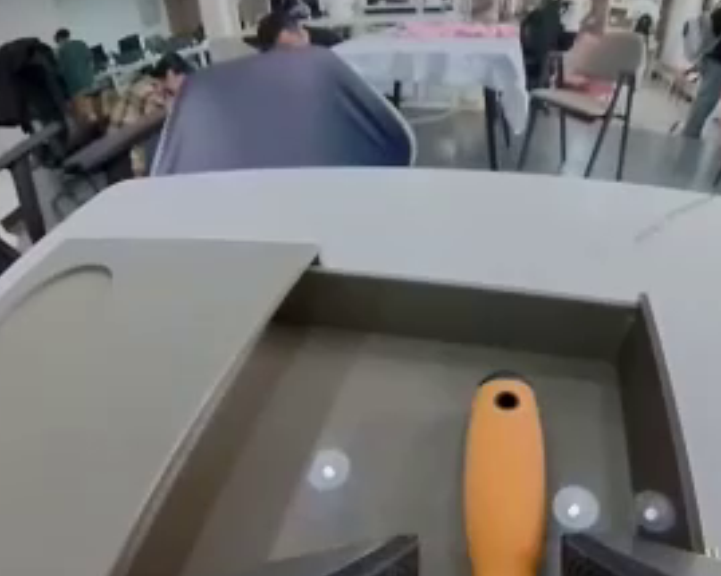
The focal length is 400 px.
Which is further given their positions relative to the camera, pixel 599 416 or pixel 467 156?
pixel 467 156

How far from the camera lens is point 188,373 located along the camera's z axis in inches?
5.38

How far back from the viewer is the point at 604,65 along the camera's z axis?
5.301 ft

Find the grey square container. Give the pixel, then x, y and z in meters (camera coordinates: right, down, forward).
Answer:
(395, 419), at (0.013, 0.052, 0.157)

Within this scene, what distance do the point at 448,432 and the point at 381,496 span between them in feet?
0.116

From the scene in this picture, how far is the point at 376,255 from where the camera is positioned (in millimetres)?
262

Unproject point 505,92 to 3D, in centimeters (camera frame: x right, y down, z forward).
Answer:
(42.2, -63.2, 117.9)

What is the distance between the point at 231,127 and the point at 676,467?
2.440 ft

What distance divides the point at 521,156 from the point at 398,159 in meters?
1.719

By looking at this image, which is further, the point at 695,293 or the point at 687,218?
the point at 687,218

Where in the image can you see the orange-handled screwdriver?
[502,488]

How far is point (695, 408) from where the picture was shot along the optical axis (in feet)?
0.430

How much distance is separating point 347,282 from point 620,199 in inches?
9.47

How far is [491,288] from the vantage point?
0.522 ft

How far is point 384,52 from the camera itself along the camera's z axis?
1.231 metres

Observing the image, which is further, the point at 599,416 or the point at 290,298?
the point at 290,298

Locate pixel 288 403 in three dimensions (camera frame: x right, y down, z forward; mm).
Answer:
(-33, 49, 177)

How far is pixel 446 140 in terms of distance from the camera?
2.599 m

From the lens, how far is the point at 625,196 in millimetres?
282
